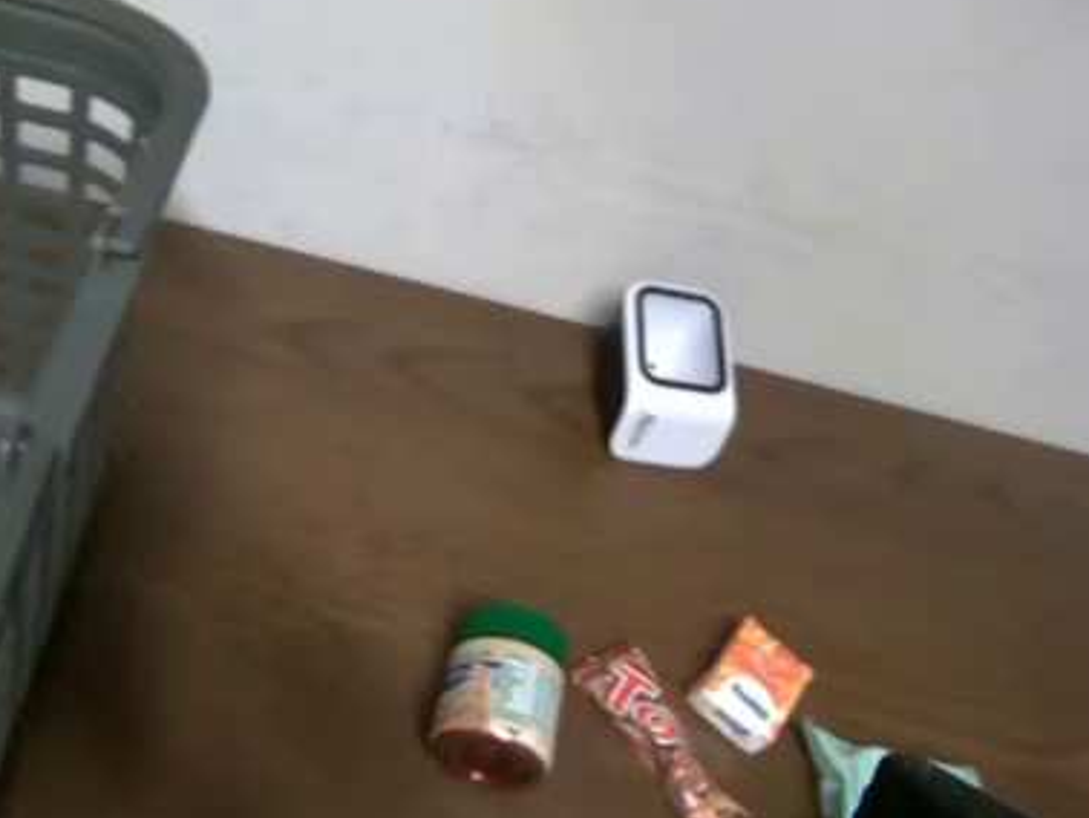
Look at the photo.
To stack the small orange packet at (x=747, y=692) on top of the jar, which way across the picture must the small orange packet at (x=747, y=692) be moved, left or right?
left
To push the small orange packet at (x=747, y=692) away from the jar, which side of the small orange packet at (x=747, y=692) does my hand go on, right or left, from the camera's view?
left
